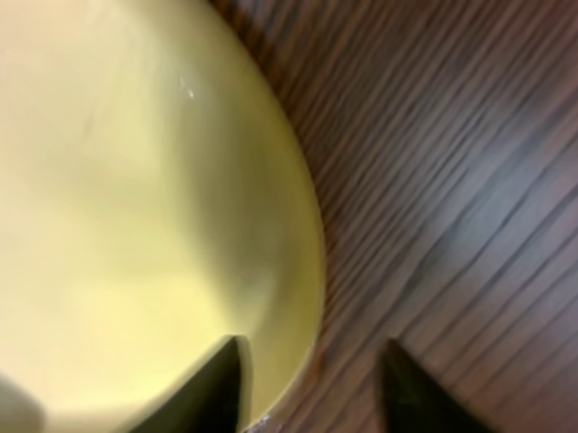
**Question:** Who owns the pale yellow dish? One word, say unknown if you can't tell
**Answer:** Unknown

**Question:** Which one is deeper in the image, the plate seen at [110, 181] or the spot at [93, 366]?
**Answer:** The spot at [93, 366].

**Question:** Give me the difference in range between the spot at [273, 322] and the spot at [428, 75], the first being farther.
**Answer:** Approx. 3.5cm.

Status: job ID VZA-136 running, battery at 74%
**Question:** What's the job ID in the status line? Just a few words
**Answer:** Job ID VZA-136

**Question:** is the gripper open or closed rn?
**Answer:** Open, fingers apart

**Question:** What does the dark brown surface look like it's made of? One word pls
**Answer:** Wood

